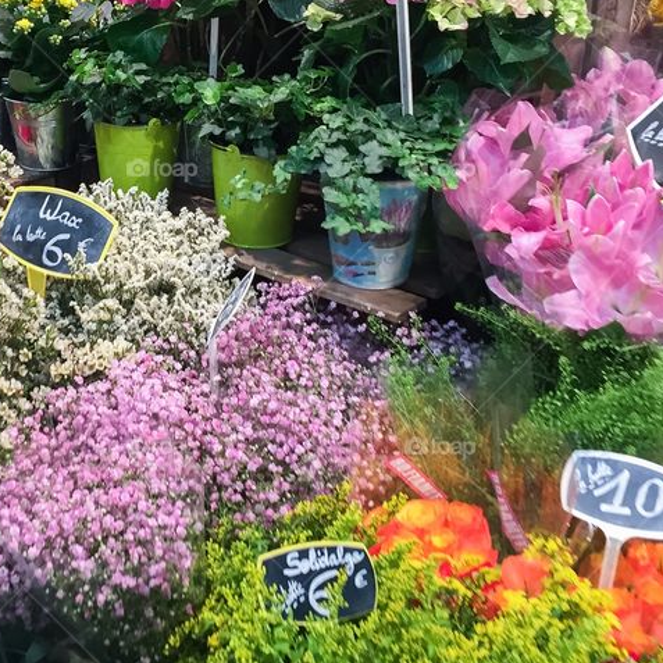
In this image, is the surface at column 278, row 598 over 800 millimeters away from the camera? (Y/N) Y.
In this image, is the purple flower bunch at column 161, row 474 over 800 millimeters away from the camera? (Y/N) Y.
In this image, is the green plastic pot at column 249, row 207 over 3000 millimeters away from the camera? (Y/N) N.
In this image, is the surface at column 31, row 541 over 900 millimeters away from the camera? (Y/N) Y.
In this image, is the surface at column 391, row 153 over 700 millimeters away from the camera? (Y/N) Y.
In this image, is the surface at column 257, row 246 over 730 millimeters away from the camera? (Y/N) Y.
